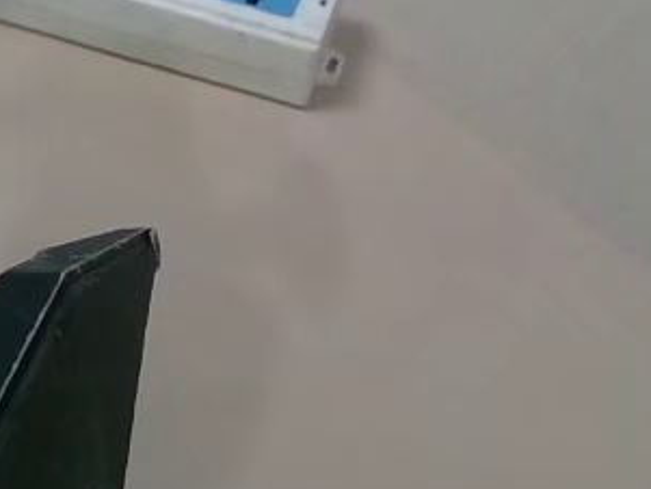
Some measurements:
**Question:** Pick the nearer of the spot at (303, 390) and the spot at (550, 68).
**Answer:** spot at (303, 390)

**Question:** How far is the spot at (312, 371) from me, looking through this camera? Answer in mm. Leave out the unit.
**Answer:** 275

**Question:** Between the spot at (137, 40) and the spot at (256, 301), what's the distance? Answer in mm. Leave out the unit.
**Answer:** 117

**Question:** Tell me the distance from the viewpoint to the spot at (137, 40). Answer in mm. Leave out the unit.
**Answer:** 328

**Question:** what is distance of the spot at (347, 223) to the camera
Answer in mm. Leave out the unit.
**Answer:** 317

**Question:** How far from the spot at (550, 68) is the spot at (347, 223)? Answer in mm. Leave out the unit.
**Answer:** 149

